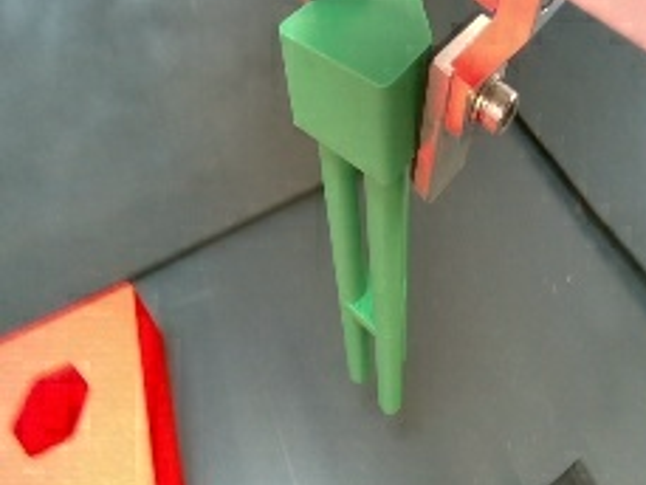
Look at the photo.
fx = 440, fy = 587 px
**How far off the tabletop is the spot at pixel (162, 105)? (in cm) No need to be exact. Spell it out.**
six centimetres

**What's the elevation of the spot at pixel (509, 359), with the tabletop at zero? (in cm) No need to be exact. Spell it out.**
zero centimetres

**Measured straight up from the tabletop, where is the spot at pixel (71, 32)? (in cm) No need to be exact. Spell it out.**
ten centimetres

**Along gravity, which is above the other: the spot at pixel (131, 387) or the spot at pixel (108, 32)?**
the spot at pixel (108, 32)

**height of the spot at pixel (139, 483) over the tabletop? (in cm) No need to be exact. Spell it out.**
five centimetres

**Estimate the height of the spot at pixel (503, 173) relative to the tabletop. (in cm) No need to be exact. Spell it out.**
zero centimetres

